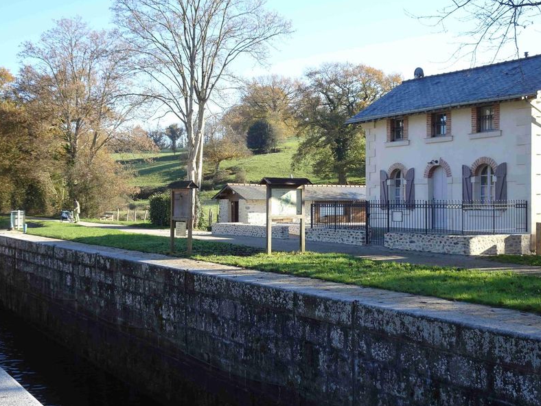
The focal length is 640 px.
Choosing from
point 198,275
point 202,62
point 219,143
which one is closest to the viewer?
point 198,275

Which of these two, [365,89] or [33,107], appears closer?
[33,107]

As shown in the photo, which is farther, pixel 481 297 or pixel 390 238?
pixel 390 238

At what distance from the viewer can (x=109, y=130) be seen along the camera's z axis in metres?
46.4

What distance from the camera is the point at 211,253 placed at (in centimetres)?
1583

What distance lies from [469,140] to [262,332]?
16.8m

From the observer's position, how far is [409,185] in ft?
86.5

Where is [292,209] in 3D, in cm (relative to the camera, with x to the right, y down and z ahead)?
(55, 15, 1583)

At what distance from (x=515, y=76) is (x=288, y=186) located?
12.3 m

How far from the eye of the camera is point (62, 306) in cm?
1754

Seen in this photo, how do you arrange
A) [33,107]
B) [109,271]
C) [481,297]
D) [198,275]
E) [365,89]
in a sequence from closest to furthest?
[481,297], [198,275], [109,271], [33,107], [365,89]

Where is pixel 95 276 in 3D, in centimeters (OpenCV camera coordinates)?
(-427, 179, 1571)

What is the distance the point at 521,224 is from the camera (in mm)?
22045

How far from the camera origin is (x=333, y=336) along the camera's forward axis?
8.34 metres

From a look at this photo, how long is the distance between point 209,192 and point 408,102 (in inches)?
1559

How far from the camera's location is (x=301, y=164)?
73.1m

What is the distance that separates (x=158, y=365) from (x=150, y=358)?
0.41 meters

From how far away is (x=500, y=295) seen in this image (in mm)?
8869

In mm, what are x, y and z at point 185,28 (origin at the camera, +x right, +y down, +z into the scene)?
(-4633, -9452, 34942)

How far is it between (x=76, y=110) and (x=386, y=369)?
1612 inches

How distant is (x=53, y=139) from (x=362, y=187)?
21578 mm

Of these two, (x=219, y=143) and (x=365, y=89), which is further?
(x=219, y=143)

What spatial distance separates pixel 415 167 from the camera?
26190 millimetres
